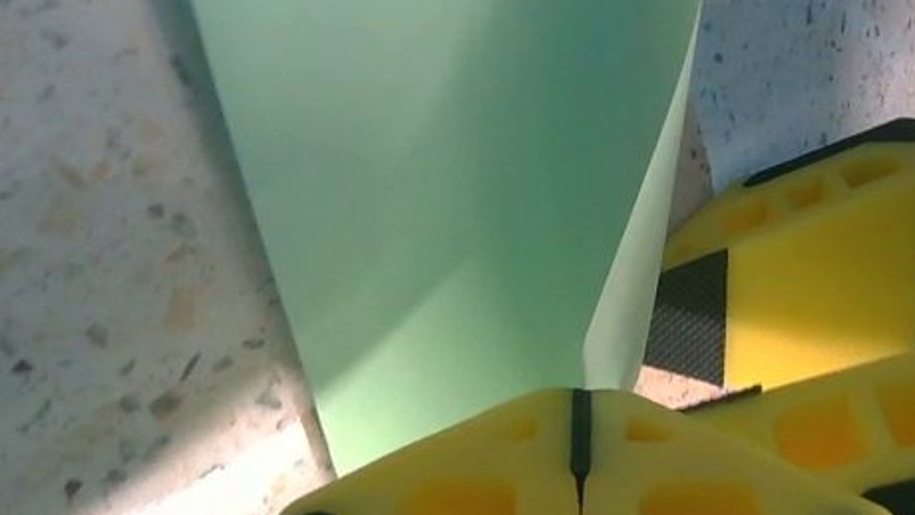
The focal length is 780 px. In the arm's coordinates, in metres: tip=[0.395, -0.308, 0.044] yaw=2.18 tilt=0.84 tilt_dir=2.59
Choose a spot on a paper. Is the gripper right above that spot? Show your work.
Paper: at (450, 86)
Spot straight below the gripper: (443, 355)
Gap right in the picture ≈ 0.001 m
Gap up in the picture ≈ 0.040 m
Picture right, in the arm's axes = (cos(yaw), sin(yaw)) = (cos(2.18), sin(2.18)) = (-0.572, 0.820)
Picture up, in the arm's axes = (-sin(yaw), cos(yaw)) = (-0.820, -0.572)
Move = gap right * picture right + gap up * picture up = 0.001 * (-0.572, 0.820) + 0.040 * (-0.820, -0.572) = (-0.033, -0.022) m
New position = tip + move = (0.395, -0.308) + (-0.033, -0.022) = (0.362, -0.330) m
Length of the move = sqrt((-0.033)^2 + (-0.022)^2) = 0.040 m
Lined up (within 0.02 m)? 0.040 >= 0.02, so no
